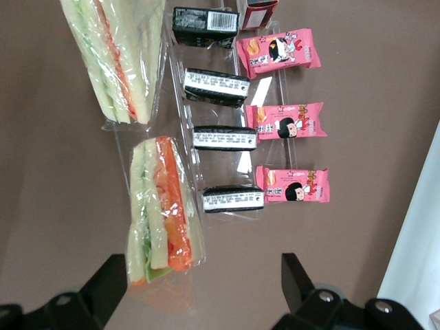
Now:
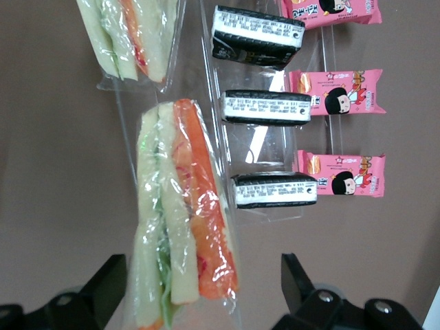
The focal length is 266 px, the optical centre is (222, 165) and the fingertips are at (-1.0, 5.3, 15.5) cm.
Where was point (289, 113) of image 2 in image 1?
[240, 142]
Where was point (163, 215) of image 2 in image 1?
[147, 217]
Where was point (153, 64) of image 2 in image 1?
[141, 113]
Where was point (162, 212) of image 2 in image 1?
[146, 215]
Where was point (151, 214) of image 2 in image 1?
[139, 216]
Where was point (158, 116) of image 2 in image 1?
[144, 149]
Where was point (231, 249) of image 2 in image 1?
[189, 237]
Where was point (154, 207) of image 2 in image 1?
[141, 212]
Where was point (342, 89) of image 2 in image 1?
[290, 118]
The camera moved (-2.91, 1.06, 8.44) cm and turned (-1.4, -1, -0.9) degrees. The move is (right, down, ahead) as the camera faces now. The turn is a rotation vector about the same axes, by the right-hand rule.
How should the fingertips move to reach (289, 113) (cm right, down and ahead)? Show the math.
Same point in image 1: (240, 142)
Lens distortion: small
Without the rotation = (240, 142) rotated by (1.4, 1, 0.9) degrees = (245, 136)
Parallax in x = 245 - 289 = -44 px
Pixels from centre = 245 - 222 = 23 px
Depth = (focal length * move right - pixels from centre * move ahead) / parallax = (266 * (-2.91) - 23 * 8.44) / (-44) = (-774.06 - 194.12) / (-44) = -968.18 / (-44) = 22.0 cm
Right of the camera = (x - centre x) * depth / focal length = (289 - 222) * 22.0 / 266 = 5.5 cm
Down from the camera = (y - centre y) * depth / focal length = (113 - 165) * 22.0 / 266 = -4.3 cm
Offset = (right, down, depth) - fingertips = (5.5, -4.3, 22.0) - (-1.0, 5.3, 15.5) = (6.5, -9.6, 6.5) cm
Would closing now pinch that exact spot? no
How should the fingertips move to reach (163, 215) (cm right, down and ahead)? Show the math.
Same point in image 1: (147, 217)
Lens distortion: small, but there's too little parallax to triangulate reliably
Estimated depth ~ 14.4 cm
Right of the camera = (x - centre x) * depth / focal length = (163 - 222) * 14.4 / 266 = -3.2 cm
Down from the camera = (y - centre y) * depth / focal length = (215 - 165) * 14.4 / 266 = 2.7 cm
Offset = (right, down, depth) - fingertips = (-3.2, 2.7, 14.4) - (-1.0, 5.3, 15.5) = (-2.2, -2.6, -1.1) cm
Would closing now pinch that exact spot? no
